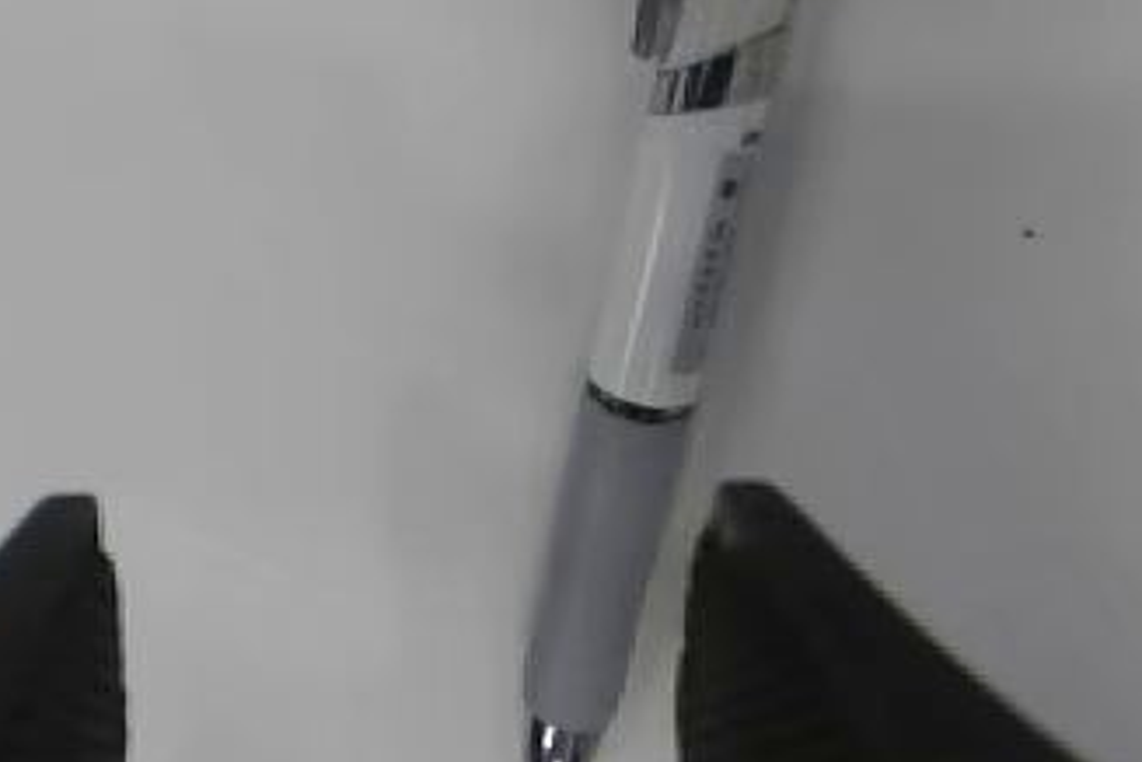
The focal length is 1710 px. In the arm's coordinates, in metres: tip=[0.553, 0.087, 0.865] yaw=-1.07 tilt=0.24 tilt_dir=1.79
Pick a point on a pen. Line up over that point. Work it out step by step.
Pen: at (700, 211)
Spot straight below the gripper: (525, 191)
Error right in the picture ≈ 0.019 m
Error up in the picture ≈ 0.003 m
Picture right, in the arm's axes = (cos(yaw), sin(yaw)) = (cos(-1.07), sin(-1.07)) = (0.480, -0.877)
Picture up, in the arm's axes = (-sin(yaw), cos(yaw)) = (0.877, 0.480)
Move = error right * picture right + error up * picture up = 0.019 * (0.480, -0.877) + 0.003 * (0.877, 0.480) = (0.012, -0.015) m
Target = tip + move = (0.553, 0.087) + (0.012, -0.015) = (0.565, 0.072) m
Length of the move = sqrt(0.012^2 + (-0.015)^2) = 0.019 m
Lined up already (within 0.02 m)? 0.019 < 0.02, so yes
